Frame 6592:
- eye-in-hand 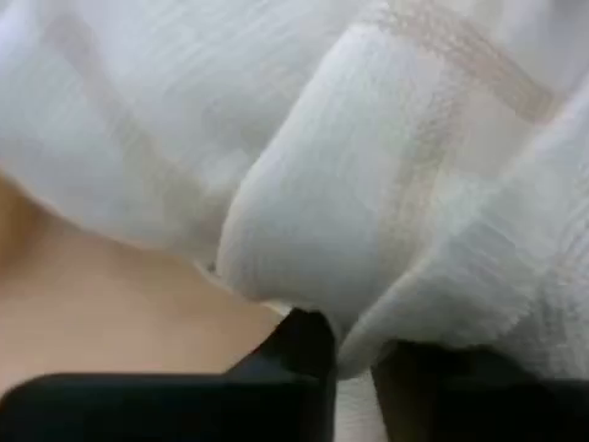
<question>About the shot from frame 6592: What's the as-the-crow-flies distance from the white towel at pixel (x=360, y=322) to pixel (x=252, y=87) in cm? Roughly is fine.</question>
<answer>5 centimetres</answer>
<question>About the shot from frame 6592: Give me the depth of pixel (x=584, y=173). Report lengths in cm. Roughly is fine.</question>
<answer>7 centimetres</answer>
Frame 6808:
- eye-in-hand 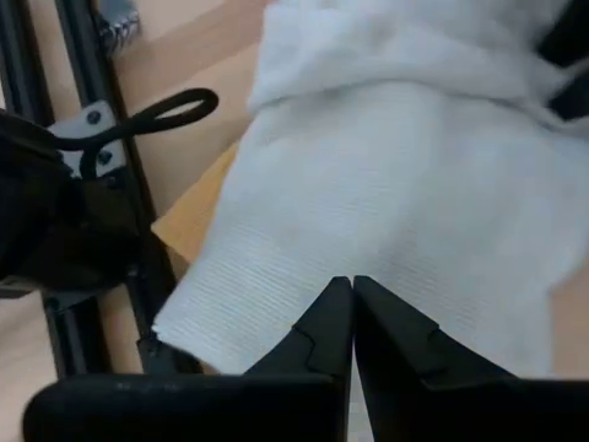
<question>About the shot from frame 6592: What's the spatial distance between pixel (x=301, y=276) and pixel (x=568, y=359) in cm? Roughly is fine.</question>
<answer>5 centimetres</answer>
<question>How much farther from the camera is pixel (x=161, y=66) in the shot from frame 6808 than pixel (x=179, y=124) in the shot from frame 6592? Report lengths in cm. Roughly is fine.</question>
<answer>19 centimetres</answer>
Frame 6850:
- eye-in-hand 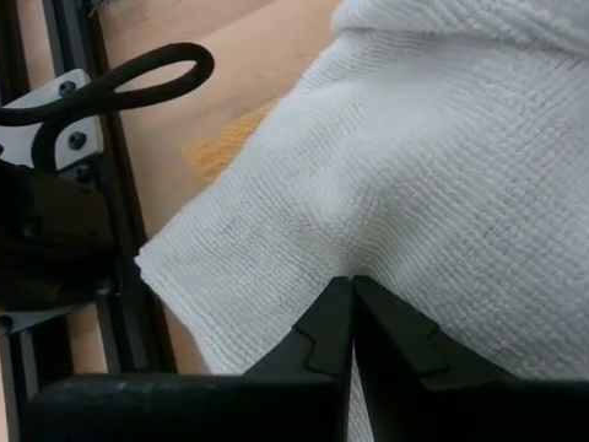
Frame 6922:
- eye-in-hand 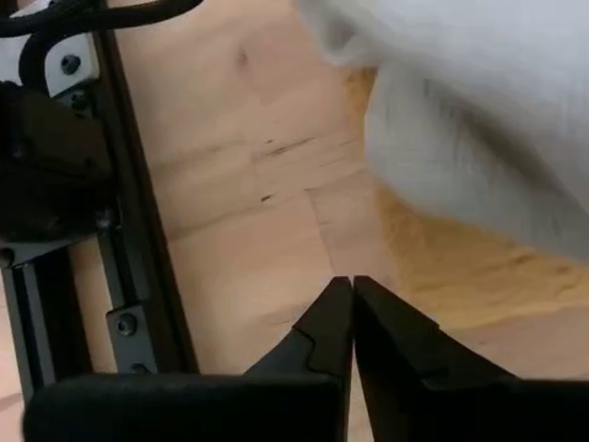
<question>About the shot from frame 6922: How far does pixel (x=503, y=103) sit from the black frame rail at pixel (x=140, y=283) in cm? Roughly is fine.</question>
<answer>14 centimetres</answer>
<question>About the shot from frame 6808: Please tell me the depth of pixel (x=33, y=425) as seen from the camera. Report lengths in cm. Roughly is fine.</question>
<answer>4 centimetres</answer>
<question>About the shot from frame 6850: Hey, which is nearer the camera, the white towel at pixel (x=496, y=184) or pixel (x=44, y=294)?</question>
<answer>The white towel at pixel (x=496, y=184)</answer>
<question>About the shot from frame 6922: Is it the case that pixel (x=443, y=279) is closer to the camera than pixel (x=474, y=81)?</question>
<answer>No</answer>
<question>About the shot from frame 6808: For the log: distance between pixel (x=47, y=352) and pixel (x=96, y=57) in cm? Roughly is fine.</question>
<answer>20 centimetres</answer>
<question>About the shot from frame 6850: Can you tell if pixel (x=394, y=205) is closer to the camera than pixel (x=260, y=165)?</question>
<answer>Yes</answer>
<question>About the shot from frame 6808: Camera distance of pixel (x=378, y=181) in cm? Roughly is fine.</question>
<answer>16 centimetres</answer>
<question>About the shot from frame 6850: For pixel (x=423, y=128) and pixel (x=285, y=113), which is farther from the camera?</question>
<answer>Pixel (x=285, y=113)</answer>
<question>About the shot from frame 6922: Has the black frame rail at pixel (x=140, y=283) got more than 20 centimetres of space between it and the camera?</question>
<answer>No</answer>
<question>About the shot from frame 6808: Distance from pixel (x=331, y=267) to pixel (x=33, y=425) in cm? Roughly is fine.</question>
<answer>13 centimetres</answer>
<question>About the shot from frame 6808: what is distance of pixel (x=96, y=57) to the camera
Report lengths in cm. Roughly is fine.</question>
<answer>27 centimetres</answer>
